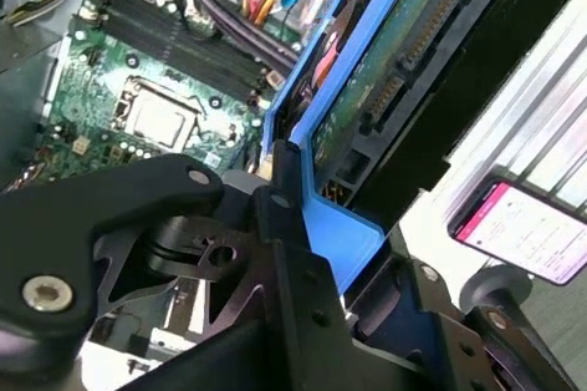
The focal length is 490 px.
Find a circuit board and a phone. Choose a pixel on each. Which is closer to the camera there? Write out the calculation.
Circuit board: pixel (124, 106), depth ≈ 41.7 cm
Phone: pixel (506, 222), depth ≈ 49.2 cm
Depths: 41.7 < 49.2
Closer: circuit board
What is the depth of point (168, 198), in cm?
9.8
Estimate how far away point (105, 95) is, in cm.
41.7
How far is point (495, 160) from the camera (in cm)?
47.1
